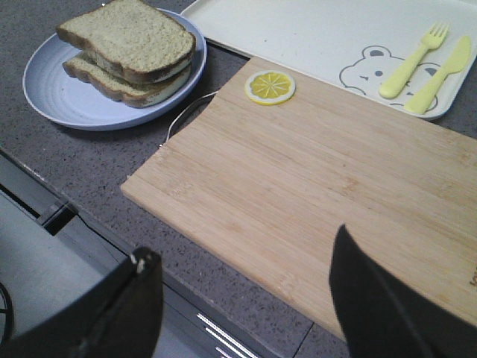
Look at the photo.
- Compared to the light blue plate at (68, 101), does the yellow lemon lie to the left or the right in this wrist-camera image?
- Right
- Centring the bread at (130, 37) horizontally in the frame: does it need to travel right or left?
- Right
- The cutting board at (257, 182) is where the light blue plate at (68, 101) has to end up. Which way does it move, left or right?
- Right
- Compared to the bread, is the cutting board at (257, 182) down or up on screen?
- Down
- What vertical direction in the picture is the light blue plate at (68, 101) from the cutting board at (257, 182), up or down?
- Up
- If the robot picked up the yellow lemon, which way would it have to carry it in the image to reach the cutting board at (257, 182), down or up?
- Down
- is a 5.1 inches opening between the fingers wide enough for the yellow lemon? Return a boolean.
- True
